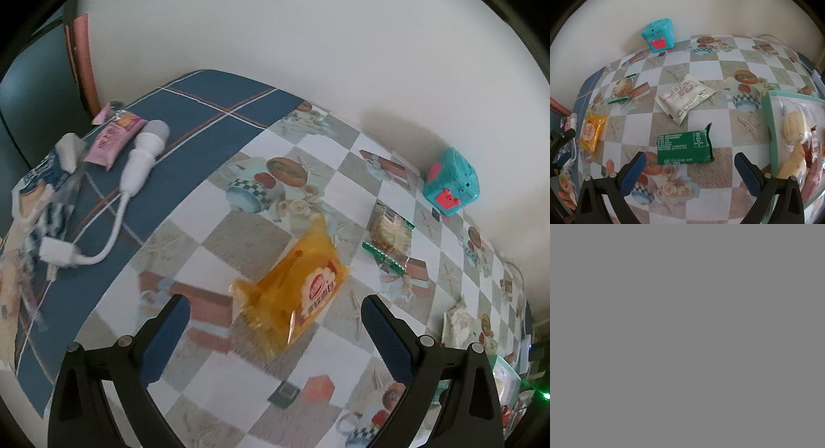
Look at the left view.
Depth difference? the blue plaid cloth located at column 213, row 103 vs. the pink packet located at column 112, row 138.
Roughly 10.1 cm farther from the camera.

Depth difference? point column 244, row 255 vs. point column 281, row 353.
Roughly 3.8 cm farther from the camera.

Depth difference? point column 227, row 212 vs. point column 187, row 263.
Roughly 2.9 cm farther from the camera.

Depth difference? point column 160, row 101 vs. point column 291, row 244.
Roughly 8.2 cm farther from the camera.

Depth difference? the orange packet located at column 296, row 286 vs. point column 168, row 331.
Roughly 6.2 cm farther from the camera.

